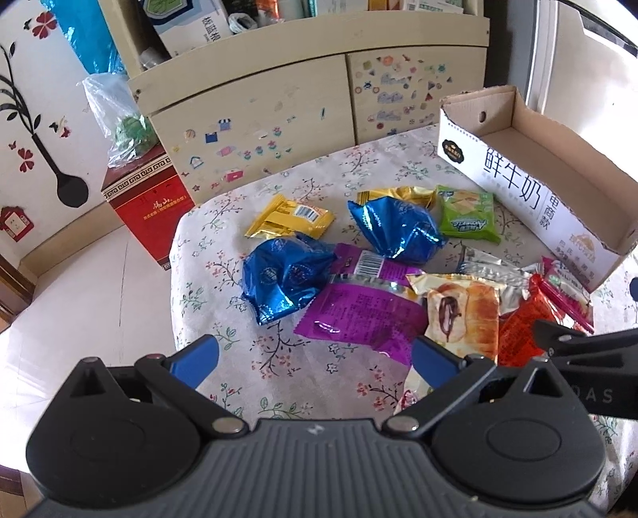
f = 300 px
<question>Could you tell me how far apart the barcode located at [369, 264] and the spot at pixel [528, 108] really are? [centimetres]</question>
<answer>41.7 centimetres</answer>
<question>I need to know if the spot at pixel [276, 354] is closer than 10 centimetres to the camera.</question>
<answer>no</answer>
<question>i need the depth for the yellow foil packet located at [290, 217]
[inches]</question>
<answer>12.8 inches</answer>
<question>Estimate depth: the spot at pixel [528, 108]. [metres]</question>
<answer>0.343 metres</answer>
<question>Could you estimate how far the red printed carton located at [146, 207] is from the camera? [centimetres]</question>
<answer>57.6 centimetres</answer>
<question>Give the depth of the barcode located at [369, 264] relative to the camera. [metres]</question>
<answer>0.238 metres</answer>
